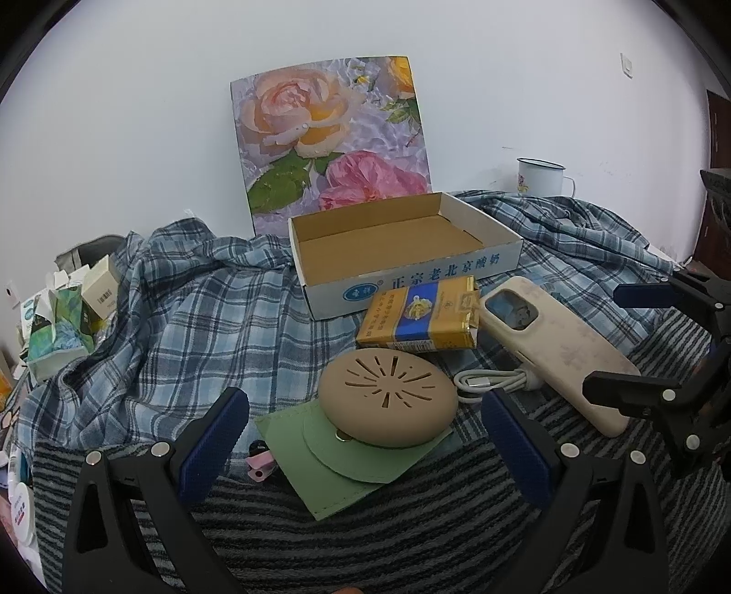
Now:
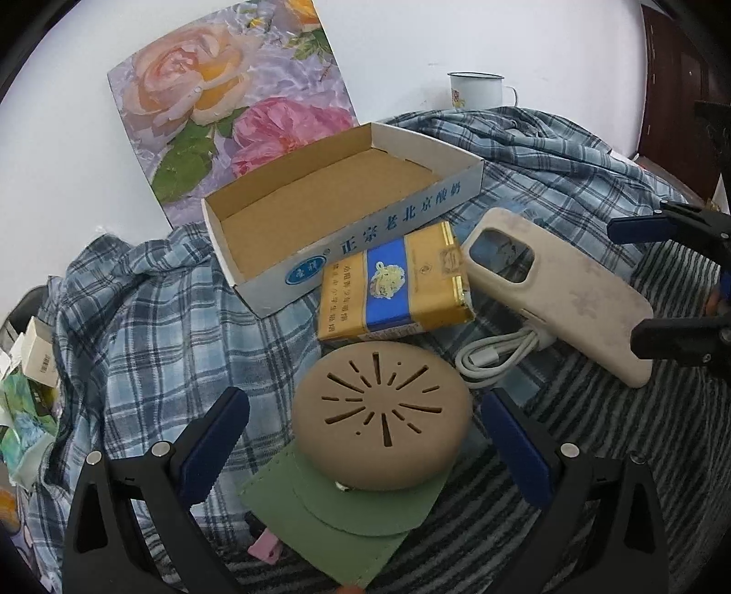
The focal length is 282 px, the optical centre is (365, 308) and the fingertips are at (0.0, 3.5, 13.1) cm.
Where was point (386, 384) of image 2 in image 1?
[396, 377]
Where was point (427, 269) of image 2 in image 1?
[449, 305]
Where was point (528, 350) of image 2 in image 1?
[516, 385]
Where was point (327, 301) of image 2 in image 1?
[371, 316]
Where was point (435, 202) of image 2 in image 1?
[475, 267]
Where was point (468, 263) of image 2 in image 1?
[482, 310]
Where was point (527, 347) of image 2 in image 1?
[515, 382]
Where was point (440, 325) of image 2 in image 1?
[448, 345]
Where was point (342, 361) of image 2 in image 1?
[369, 355]
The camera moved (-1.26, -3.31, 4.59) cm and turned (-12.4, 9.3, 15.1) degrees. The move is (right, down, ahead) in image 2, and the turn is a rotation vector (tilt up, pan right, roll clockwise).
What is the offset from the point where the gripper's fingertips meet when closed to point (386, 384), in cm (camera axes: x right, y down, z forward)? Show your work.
Match in image 1: (396, 377)
Lens distortion: small
Corrected for the turn = (396, 377) rotated by (12.4, -9.3, -15.1) degrees = (359, 311)
Disparity in y = 311 - 384 = -73 px
Pixels from centre = 311 - 308 = 3 px
Depth = (focal length × move down - pixels from centre × move ahead) / disparity = (282 × (-3.31) - 3 × 4.59) / (-73) = (-933.42 - 13.77) / (-73) = -947.19 / (-73) = 13.0 cm
Right of the camera = (x - centre x) × depth / focal length = (386 - 365) × 13.0 / 282 = 1.0 cm
Down from the camera = (y - centre y) × depth / focal length = (384 - 308) × 13.0 / 282 = 3.5 cm
From the fingertips = (right, down, depth) - fingertips = (1.0, 3.5, 13.0) - (0.0, 3.5, 13.1) = (1.0, 0.0, -0.1) cm
Would the fingertips close on that exact spot? yes
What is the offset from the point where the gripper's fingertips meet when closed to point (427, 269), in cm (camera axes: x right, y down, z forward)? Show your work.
Match in image 1: (449, 305)
Lens distortion: small
Corrected for the turn = (449, 305) rotated by (12.4, -9.3, -15.1) degrees = (392, 228)
Disparity in y = 228 - 269 = -41 px
Pixels from centre = 228 - 308 = -80 px
Depth = (focal length × move down - pixels from centre × move ahead) / disparity = (282 × (-3.31) - (-80) × 4.59) / (-41) = (-933.42 - (-367.2)) / (-41) = -566.22 / (-41) = 13.8 cm
Right of the camera = (x - centre x) × depth / focal length = (427 - 365) × 13.8 / 282 = 3.0 cm
Down from the camera = (y - centre y) × depth / focal length = (269 - 308) × 13.8 / 282 = -1.9 cm
From the fingertips = (right, down, depth) - fingertips = (3.0, -1.9, 13.8) - (0.0, 3.5, 13.1) = (3.0, -5.4, 0.7) cm
Would the fingertips close on that exact spot? no
